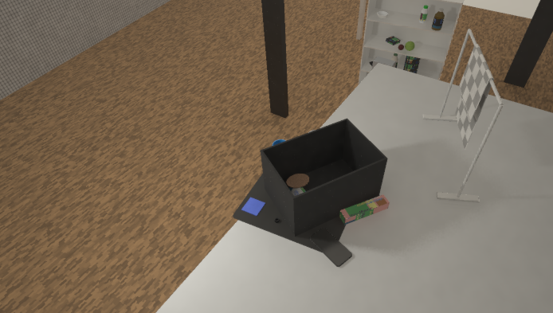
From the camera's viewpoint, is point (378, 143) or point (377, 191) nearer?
point (377, 191)

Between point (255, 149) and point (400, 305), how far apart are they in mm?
2014

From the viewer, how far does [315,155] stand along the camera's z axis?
1500mm

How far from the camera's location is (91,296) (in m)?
2.17

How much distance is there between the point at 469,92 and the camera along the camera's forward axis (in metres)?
1.35

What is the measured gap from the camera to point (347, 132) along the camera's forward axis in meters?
1.47

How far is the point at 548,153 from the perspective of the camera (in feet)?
5.10

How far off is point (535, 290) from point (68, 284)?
2.37 metres

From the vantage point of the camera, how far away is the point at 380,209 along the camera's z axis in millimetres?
1373

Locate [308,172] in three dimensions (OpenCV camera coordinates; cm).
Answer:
(13.8, 6.8, 154.9)

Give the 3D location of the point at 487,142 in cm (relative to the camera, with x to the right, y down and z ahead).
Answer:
(96.8, -6.6, 162.5)

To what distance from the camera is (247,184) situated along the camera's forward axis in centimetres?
271.8

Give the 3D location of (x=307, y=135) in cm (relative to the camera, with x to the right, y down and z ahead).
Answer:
(11.9, -7.9, 140.0)

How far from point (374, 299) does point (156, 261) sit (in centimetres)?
158.2

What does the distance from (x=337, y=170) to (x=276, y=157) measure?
0.30 metres

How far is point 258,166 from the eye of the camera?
9.339ft

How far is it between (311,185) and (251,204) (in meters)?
0.26

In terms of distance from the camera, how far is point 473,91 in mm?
1308

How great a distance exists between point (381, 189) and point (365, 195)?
12.3cm

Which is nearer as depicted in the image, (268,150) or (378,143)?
(268,150)

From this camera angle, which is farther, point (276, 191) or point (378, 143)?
point (378, 143)
